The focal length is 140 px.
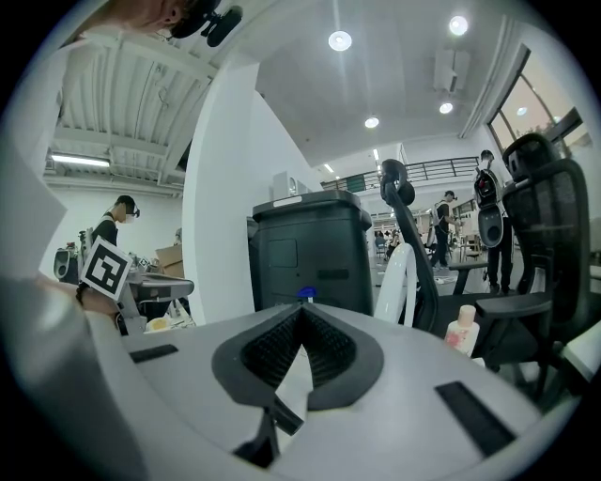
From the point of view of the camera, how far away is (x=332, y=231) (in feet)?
1.83

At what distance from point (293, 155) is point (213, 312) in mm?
3175

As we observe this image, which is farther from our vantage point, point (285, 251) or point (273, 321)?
point (285, 251)

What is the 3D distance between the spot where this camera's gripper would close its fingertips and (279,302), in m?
0.61

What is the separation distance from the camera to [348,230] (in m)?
0.55

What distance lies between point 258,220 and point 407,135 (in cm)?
647.0

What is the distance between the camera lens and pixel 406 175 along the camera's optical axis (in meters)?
0.45

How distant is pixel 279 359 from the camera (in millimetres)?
77

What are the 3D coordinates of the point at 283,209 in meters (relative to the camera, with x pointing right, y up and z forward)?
(-0.085, 0.112, 0.602)

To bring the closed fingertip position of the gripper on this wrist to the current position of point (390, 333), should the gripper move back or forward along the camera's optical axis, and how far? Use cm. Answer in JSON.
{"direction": "back", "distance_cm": 4.6}

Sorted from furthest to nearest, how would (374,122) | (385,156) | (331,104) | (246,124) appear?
1. (385,156)
2. (374,122)
3. (331,104)
4. (246,124)

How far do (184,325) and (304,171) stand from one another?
3389mm

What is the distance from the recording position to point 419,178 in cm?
444.4

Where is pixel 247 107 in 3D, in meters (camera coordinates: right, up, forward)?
(-0.335, 0.775, 0.651)

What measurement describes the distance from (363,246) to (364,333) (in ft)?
1.83

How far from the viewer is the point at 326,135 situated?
470.8 centimetres

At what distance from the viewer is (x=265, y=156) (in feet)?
6.96

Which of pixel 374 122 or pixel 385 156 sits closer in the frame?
pixel 374 122

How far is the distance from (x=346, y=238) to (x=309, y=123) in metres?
5.35

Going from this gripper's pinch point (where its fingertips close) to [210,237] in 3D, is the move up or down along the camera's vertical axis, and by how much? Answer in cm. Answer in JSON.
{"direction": "up", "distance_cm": 4.9}

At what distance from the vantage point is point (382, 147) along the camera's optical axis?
4773 millimetres

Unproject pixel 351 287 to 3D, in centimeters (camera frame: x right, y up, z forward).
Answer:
(19.3, -20.2, 53.0)

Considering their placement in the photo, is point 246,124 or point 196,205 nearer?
point 196,205

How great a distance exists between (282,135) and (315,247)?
9.829ft

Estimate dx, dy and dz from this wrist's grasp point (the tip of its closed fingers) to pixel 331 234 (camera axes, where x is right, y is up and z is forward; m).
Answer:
(0.119, 0.060, 0.453)

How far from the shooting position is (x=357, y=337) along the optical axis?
6.0 centimetres

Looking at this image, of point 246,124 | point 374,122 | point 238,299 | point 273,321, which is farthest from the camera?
point 374,122
